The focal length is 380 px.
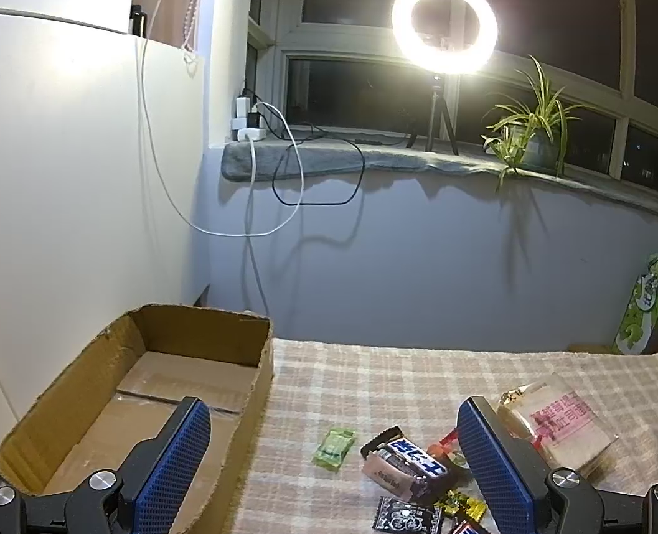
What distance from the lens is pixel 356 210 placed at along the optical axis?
0.815 meters

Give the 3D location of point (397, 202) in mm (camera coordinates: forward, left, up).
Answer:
(804, -145, 139)

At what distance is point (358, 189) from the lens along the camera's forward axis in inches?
31.40

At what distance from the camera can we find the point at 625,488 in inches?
9.19

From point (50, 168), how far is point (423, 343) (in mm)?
858

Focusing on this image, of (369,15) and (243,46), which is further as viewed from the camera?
(369,15)

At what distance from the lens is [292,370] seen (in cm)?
40.4

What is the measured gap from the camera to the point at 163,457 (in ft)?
0.263

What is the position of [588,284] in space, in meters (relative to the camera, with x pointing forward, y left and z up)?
(0.842, -0.683, -0.033)

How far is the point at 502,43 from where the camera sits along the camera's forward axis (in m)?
1.291

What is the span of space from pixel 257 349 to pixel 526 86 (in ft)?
5.152

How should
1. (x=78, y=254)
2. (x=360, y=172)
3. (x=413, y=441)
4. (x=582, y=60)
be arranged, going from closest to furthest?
(x=413, y=441), (x=78, y=254), (x=360, y=172), (x=582, y=60)

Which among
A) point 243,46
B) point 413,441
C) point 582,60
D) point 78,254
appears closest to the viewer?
point 413,441

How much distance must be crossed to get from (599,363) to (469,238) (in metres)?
0.447

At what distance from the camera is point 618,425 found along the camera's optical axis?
314 millimetres

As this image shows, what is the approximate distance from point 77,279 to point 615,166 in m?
2.047

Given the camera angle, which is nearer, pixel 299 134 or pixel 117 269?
pixel 117 269

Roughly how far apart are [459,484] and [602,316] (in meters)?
0.900

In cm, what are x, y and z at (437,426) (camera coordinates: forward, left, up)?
(33.4, -10.5, -15.1)

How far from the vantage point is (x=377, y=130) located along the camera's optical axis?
58.83 inches

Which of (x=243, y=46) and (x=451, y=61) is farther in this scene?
(x=243, y=46)

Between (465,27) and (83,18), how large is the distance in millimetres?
1433

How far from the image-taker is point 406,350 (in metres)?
0.456
